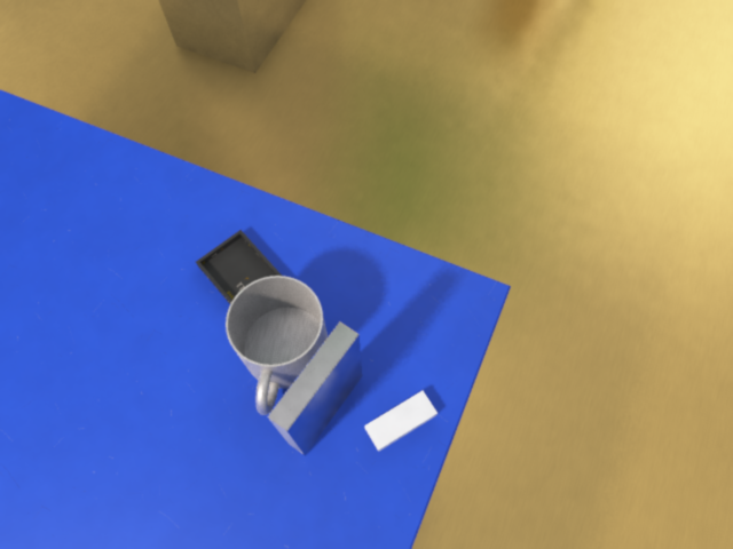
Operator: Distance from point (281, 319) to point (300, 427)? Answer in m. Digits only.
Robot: 0.154
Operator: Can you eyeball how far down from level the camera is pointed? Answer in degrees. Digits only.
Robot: 65
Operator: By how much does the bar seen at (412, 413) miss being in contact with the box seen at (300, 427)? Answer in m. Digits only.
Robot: 0.030
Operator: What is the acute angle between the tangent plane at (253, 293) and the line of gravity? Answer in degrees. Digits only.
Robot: 0
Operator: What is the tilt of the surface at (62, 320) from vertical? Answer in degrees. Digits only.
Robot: 90
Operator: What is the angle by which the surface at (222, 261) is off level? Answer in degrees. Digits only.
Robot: 0
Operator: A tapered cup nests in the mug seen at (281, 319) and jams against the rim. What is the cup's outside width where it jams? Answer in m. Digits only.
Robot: 0.080
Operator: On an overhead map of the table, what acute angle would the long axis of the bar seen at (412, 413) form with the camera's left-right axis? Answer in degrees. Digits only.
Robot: 31
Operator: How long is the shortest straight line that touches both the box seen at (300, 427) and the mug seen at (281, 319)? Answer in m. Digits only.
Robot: 0.018
